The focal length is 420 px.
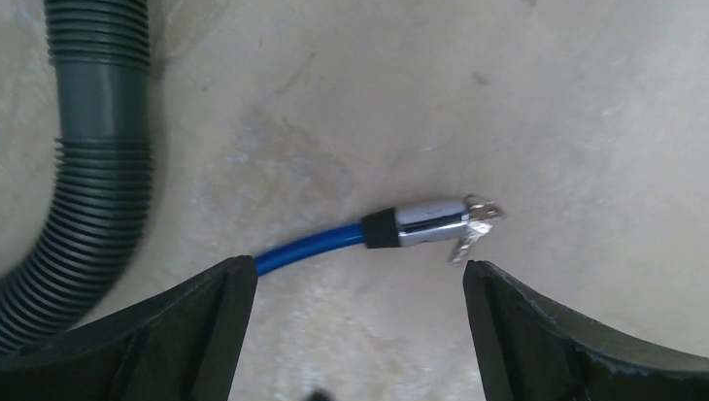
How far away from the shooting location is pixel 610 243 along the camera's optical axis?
25.8 centimetres

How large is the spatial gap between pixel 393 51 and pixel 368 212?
0.098 meters

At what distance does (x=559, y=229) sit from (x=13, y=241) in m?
0.340

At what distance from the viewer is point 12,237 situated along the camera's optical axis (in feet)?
0.880

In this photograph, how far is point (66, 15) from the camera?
213mm

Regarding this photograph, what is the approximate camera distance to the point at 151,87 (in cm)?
25.8

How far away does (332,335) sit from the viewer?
0.268 meters

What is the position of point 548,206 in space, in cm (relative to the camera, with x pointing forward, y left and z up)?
(25.7, -12.2, -0.4)

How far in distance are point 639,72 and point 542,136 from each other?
0.238ft

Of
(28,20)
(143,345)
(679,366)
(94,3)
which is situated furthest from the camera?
(28,20)

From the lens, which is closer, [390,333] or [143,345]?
[143,345]

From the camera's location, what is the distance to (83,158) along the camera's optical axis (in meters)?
0.222

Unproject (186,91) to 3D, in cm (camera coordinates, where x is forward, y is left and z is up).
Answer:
(25.8, 10.0, 6.5)

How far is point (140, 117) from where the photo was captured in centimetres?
23.6

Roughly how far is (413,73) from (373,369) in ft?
0.618

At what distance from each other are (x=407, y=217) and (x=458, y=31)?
117 mm

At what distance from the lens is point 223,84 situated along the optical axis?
10.10 inches

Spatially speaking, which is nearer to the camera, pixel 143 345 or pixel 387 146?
pixel 143 345

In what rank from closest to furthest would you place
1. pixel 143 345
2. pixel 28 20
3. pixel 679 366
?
pixel 679 366
pixel 143 345
pixel 28 20

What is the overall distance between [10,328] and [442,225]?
0.789ft

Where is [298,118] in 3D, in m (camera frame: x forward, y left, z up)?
(0.257, 0.033, 0.049)

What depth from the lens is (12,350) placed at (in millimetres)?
240

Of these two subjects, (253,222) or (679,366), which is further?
(253,222)
